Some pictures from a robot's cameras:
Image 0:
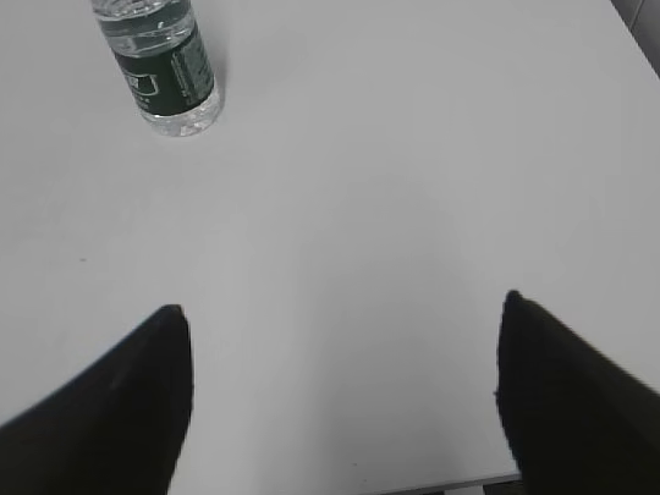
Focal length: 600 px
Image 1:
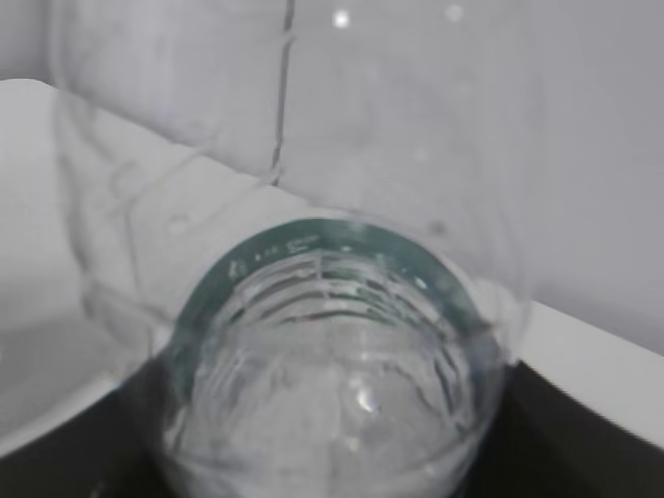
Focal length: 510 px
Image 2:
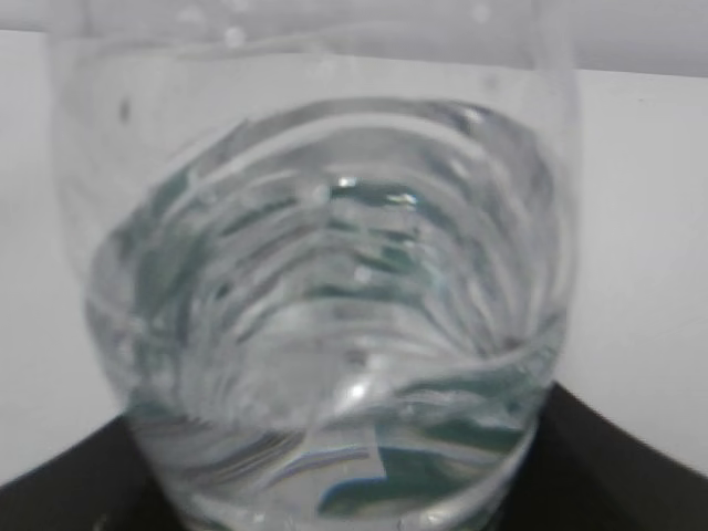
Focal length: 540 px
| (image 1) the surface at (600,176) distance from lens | 32.7 centimetres |
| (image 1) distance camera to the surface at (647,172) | 31.1 centimetres |
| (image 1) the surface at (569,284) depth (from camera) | 36.8 centimetres |
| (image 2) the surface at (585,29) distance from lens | 34.3 centimetres |
